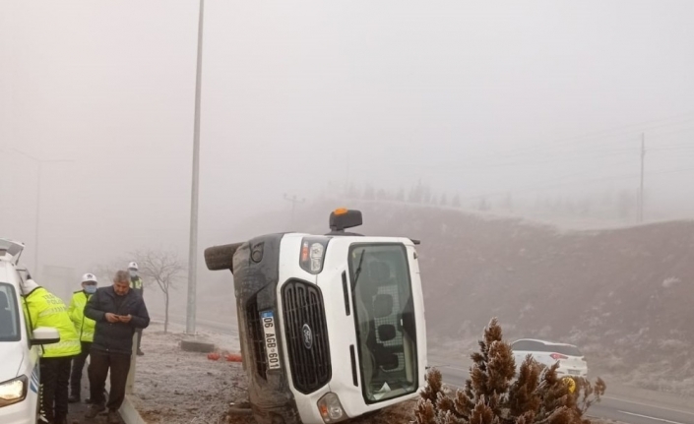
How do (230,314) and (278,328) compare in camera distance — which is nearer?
(278,328)

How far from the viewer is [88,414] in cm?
757

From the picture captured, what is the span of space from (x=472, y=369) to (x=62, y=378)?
16.2ft

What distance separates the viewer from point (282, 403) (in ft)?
18.7

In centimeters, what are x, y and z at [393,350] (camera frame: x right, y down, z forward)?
(42, 125, 595)

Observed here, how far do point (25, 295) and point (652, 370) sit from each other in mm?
23084

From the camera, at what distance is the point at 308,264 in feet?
19.0

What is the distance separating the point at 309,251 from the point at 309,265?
0.47ft

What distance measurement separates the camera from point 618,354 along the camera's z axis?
26.5m

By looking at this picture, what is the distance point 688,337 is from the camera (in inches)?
1011

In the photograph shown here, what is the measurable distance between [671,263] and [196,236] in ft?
82.1

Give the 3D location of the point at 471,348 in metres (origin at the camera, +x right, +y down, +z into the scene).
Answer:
(5.81, 6.41, 31.03)

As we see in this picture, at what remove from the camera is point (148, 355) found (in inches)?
534

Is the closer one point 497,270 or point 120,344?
point 120,344

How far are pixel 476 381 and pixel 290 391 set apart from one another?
2.36 metres

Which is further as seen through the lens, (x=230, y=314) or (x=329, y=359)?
(x=230, y=314)

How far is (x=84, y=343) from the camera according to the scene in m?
8.29

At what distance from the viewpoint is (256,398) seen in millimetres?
5938

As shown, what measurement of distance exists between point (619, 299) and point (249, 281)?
29.1 metres

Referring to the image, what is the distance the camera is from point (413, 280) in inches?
243

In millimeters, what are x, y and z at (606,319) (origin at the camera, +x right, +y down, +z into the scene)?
(11801, 4872, 30062)

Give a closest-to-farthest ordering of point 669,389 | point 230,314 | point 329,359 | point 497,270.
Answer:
point 329,359 < point 669,389 < point 497,270 < point 230,314

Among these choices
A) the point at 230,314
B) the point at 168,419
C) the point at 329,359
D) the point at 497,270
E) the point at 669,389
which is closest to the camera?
the point at 329,359
